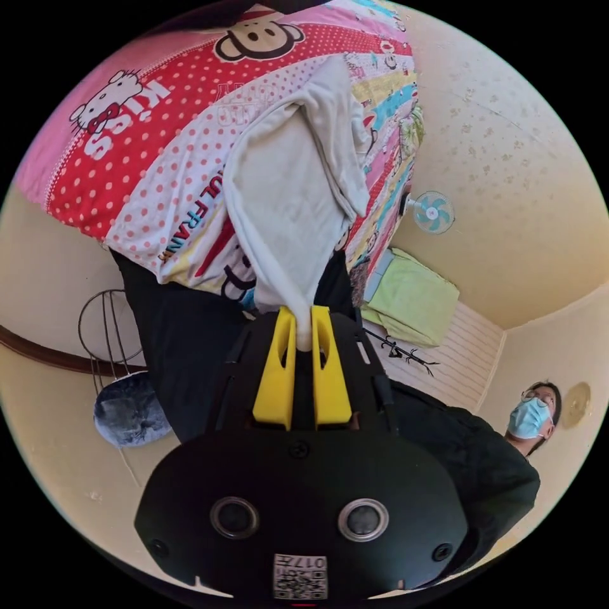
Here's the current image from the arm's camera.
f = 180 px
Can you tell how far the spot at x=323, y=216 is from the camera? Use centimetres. About 44.5 centimetres
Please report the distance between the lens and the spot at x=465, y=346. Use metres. About 1.876 metres
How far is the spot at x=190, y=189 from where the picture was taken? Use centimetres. About 16.2 centimetres
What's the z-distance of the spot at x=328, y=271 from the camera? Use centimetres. About 62.6 centimetres
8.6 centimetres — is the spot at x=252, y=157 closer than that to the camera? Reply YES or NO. NO
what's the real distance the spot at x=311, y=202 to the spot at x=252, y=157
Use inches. About 7.8 inches
